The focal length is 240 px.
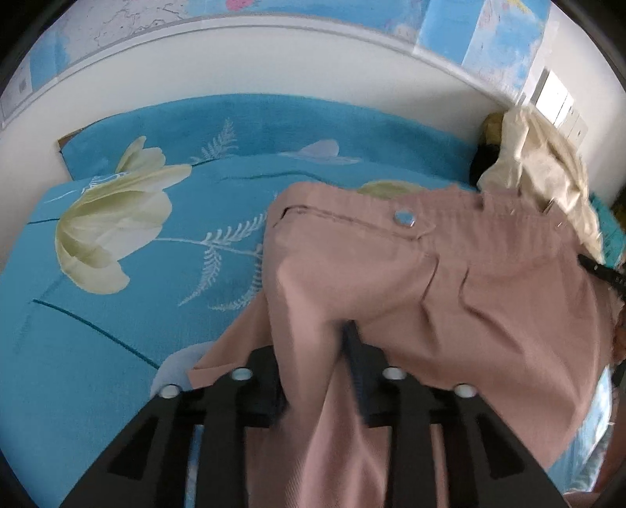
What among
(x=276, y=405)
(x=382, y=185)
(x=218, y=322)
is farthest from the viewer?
(x=382, y=185)

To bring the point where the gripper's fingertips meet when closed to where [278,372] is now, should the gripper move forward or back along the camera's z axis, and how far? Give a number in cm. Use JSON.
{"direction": "back", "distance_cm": 4.4}

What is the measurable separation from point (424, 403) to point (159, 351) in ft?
0.465

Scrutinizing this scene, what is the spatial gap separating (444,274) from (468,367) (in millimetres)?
62

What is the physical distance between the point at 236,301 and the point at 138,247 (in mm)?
94

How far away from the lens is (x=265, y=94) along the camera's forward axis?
227mm

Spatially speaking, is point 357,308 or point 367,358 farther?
point 357,308

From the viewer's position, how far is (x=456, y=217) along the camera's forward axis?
15.7 centimetres

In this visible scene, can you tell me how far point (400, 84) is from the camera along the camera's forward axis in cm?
22.4

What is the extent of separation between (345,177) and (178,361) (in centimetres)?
21.1

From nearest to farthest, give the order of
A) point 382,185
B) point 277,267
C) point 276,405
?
point 276,405 → point 277,267 → point 382,185

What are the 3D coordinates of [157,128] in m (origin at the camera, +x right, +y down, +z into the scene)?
(-0.197, -0.178, 0.217)

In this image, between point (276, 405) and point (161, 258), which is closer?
point (276, 405)

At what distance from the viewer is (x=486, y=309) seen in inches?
5.09

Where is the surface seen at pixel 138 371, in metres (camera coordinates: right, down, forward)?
(-0.109, 0.063, 0.110)

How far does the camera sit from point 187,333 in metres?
0.129

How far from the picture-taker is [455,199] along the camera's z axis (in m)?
0.165

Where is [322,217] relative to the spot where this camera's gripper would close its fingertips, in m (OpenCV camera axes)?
(0.005, -0.064, 0.001)

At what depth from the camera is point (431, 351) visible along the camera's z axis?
0.385 ft

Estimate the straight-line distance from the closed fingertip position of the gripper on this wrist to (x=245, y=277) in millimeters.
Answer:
58

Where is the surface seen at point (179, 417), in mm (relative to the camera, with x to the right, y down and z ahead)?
(-42, 46, 56)

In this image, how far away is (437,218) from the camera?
15.6 centimetres

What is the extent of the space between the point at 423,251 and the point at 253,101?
24.9 cm

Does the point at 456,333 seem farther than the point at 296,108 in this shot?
No

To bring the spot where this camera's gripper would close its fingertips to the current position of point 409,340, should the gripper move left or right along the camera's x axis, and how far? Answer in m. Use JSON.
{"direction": "right", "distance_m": 0.053}

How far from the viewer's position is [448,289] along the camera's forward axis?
137 mm

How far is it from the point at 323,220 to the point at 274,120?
19.6cm
